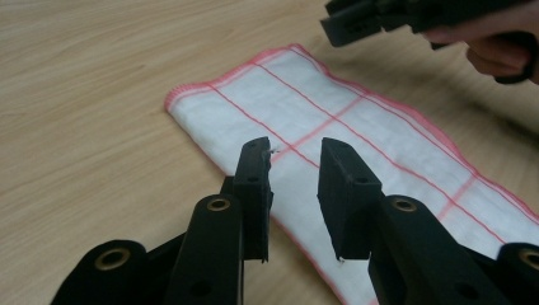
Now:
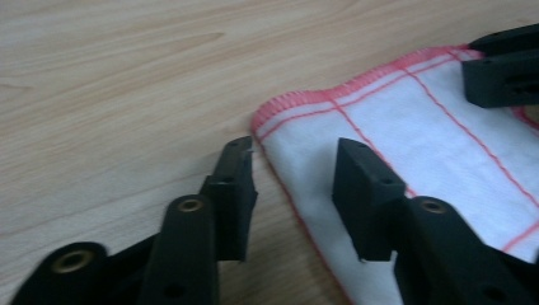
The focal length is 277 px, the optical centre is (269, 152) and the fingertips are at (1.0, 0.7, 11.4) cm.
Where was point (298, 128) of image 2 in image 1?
[189, 102]
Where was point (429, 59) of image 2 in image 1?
[269, 55]
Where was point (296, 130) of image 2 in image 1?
[189, 103]
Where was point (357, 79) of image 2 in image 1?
[227, 73]
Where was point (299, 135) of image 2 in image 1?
[192, 106]
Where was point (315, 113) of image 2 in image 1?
[199, 93]
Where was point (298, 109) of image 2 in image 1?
[188, 92]
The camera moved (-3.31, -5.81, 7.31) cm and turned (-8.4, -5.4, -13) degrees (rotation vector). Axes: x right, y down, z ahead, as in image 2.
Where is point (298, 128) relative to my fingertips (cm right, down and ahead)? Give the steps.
Same point in image 1: (189, 102)
Lens distortion: small
With the camera's turn undone = (189, 102) rotated by (8.4, 5.4, 13) degrees = (232, 46)
Parallax in y = 46 − 128 = -82 px
Pixels from centre = 46 − 152 = -106 px
Depth = (focal length × move down − pixels from centre × move ahead) ÷ parallax = (277 × (-5.81) − (-106) × 7.31) ÷ (-82) = (-1609.37 − (-774.86)) ÷ (-82) = -834.51 ÷ (-82) = 10.2 cm
Right of the camera = (x − centre x) × depth ÷ focal length = (298 − 269) × 10.2 ÷ 277 = 1.1 cm
Down from the camera = (y − centre y) × depth ÷ focal length = (128 − 152) × 10.2 ÷ 277 = -0.9 cm
From the fingertips = (right, down, depth) − fingertips = (1.1, -0.9, 10.2) − (1.0, 0.7, 11.4) = (0.1, -1.6, -1.2) cm
If I closed now, would that point be between the fingertips? no
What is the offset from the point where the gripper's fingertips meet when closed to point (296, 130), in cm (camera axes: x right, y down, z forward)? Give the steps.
Same point in image 1: (189, 103)
Lens distortion: small
With the camera's turn undone = (189, 103) rotated by (8.4, 5.4, 13) degrees = (232, 47)
Parallax in y = 47 − 130 = -83 px
Pixels from centre = 47 − 152 = -105 px
Depth = (focal length × move down − pixels from centre × move ahead) ÷ parallax = (277 × (-5.81) − (-105) × 7.31) ÷ (-83) = (-1609.37 − (-767.55)) ÷ (-83) = -841.82 ÷ (-83) = 10.1 cm
Right of the camera = (x − centre x) × depth ÷ focal length = (296 − 269) × 10.1 ÷ 277 = 1.0 cm
Down from the camera = (y − centre y) × depth ÷ focal length = (130 − 152) × 10.1 ÷ 277 = -0.8 cm
From the fingertips = (right, down, depth) − fingertips = (1.0, -0.8, 10.1) − (1.0, 0.7, 11.4) = (0.0, -1.5, -1.3) cm
If I closed now, would that point be between the fingertips? no
